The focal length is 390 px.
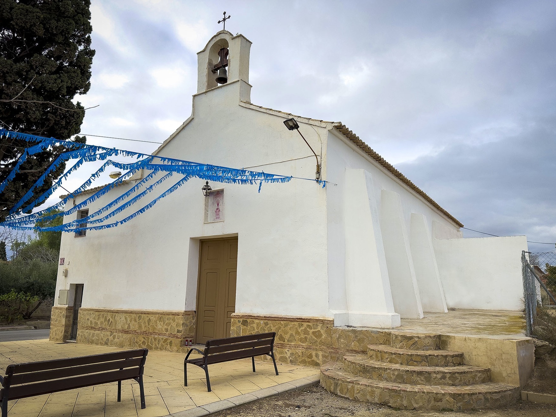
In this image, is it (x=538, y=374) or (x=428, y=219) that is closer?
(x=538, y=374)

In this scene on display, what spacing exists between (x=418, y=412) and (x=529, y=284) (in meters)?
4.05

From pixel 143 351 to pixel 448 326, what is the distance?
5.59 meters

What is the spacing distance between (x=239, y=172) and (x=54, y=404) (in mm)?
4662

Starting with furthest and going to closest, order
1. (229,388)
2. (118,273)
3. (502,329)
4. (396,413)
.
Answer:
1. (118,273)
2. (502,329)
3. (229,388)
4. (396,413)

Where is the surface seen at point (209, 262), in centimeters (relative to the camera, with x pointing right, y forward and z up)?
(-167, 954, -131)

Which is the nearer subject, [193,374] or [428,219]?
[193,374]

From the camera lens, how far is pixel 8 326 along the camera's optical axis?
19.2 meters

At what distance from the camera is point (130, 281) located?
10.8 metres

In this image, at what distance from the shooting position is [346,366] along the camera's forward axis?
237 inches

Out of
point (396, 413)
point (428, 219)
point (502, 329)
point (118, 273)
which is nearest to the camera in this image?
point (396, 413)

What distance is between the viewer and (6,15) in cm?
765

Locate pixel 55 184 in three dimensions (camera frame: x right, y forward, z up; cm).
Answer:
(-486, 866, 53)

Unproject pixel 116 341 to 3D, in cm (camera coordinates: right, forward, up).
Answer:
(-441, 1075, -362)

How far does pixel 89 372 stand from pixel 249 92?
7.17 m

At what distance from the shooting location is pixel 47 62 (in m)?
8.10

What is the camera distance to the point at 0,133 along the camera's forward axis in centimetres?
633

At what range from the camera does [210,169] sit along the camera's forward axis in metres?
7.56

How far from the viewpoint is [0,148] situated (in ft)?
27.3

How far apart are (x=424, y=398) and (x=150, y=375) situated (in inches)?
173

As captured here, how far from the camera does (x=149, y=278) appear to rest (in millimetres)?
10331

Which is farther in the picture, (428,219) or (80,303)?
(428,219)

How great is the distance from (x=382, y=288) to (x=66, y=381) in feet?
17.7
